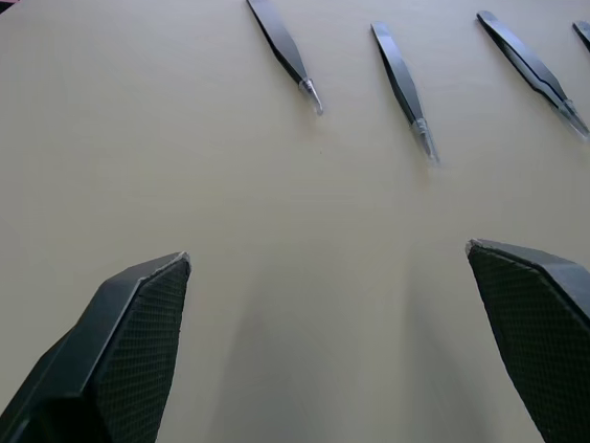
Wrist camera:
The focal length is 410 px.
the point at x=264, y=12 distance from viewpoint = 23.3 cm
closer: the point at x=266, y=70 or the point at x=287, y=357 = The point at x=287, y=357
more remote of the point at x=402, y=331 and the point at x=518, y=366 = The point at x=402, y=331
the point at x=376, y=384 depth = 10.9 cm
